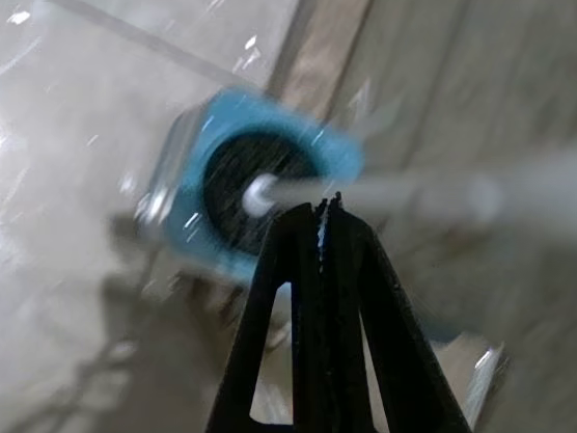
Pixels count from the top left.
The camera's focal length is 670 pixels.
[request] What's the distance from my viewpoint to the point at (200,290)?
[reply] 56.6 cm
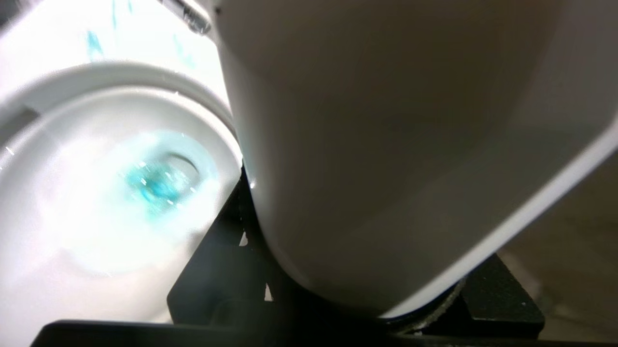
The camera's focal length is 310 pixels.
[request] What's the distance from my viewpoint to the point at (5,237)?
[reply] 34.7 cm
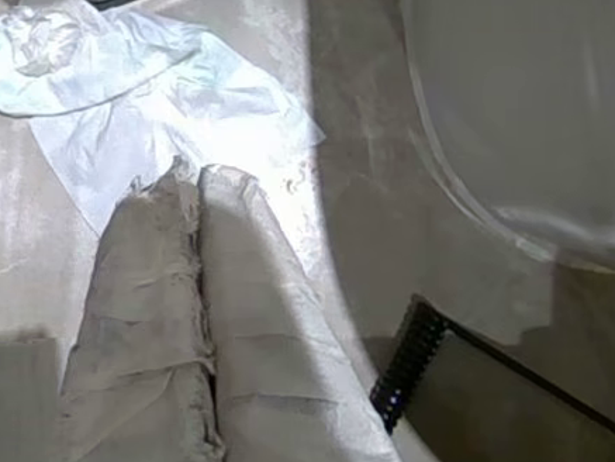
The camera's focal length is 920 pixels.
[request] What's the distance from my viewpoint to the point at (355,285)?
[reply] 62.3 cm
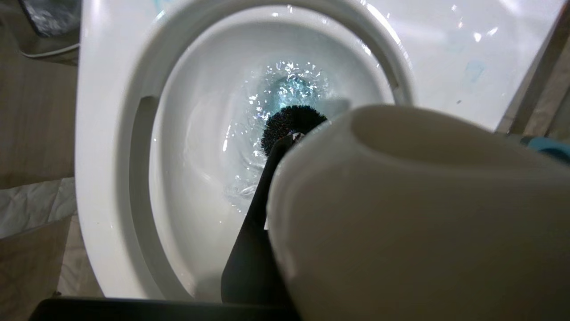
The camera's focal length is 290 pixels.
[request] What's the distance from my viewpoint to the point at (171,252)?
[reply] 32.7 cm
